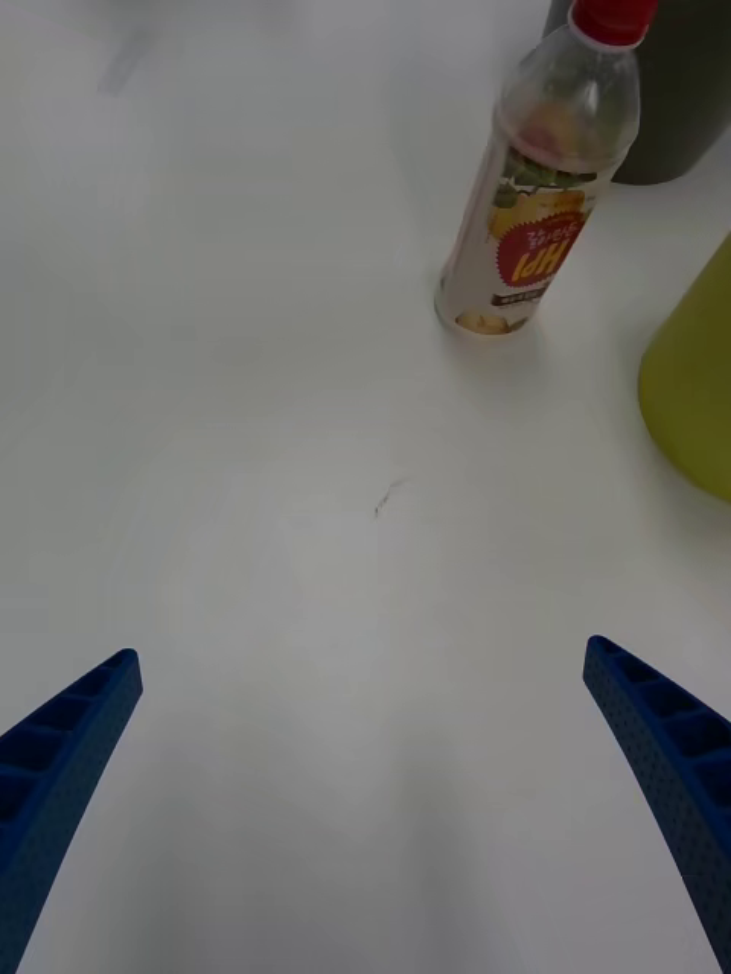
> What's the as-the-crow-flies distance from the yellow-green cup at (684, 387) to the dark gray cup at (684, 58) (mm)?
214
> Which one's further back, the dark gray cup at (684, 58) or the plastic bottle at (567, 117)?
dark gray cup
